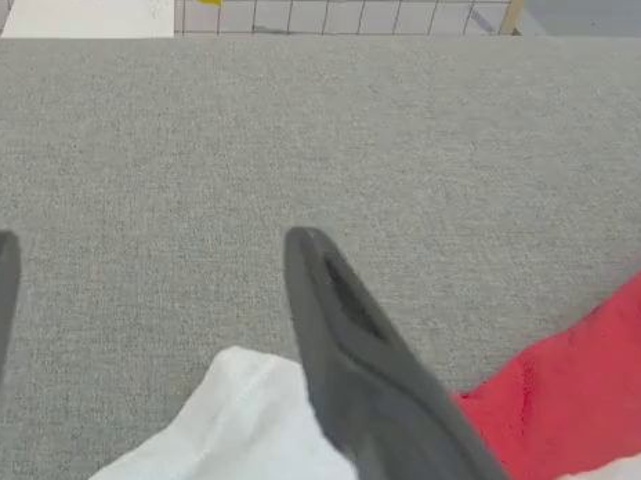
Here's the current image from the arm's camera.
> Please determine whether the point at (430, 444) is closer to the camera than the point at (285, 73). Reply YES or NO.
YES
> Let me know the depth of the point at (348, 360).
86 mm
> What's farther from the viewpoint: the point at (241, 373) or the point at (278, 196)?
the point at (278, 196)
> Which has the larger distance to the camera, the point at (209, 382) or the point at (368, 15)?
the point at (368, 15)
